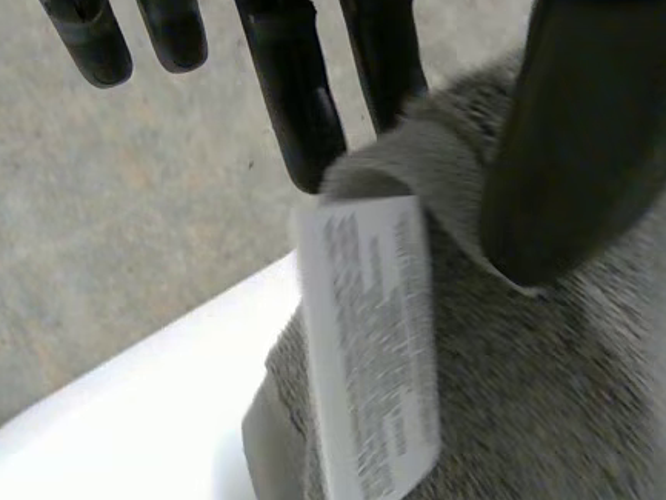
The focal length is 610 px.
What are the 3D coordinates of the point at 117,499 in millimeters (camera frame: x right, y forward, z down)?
(-114, 328, 133)

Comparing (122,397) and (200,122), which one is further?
(200,122)

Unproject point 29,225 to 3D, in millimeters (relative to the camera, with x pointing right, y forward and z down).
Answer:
(-285, 580, -24)

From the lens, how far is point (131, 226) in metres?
0.603

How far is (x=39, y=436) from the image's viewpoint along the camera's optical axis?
0.500m

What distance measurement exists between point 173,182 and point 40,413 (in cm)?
24.5

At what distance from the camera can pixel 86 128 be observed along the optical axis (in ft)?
1.906

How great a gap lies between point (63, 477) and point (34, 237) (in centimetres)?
27.0

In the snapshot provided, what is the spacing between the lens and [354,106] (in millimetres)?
645

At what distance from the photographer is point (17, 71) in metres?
0.560

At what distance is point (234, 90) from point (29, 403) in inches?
14.45

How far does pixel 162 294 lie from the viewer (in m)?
0.619

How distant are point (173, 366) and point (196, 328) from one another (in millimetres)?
74

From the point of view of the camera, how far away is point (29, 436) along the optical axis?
51.5cm

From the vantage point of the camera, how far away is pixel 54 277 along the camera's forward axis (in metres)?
0.591

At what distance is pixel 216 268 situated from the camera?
2.065ft

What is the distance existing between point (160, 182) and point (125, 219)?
1.96 inches

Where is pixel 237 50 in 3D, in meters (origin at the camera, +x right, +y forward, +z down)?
(-0.095, 0.607, -0.201)

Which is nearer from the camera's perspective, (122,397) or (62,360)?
(122,397)

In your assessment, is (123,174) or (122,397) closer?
(122,397)

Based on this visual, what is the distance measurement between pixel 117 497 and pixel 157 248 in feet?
1.045
